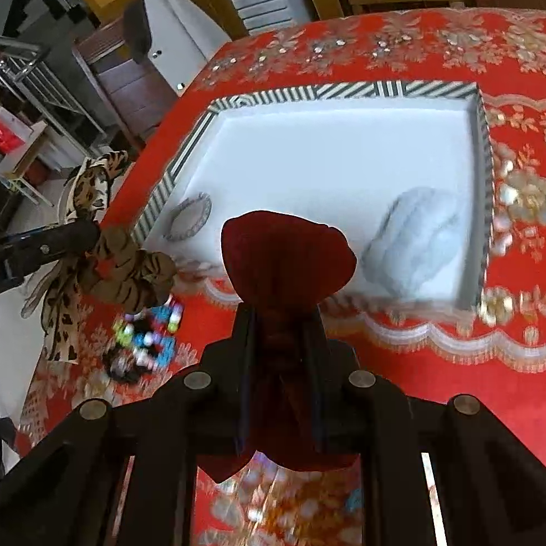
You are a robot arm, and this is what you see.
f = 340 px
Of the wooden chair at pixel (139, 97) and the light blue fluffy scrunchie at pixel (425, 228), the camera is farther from the wooden chair.
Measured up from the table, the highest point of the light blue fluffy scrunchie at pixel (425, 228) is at 4.5 cm.
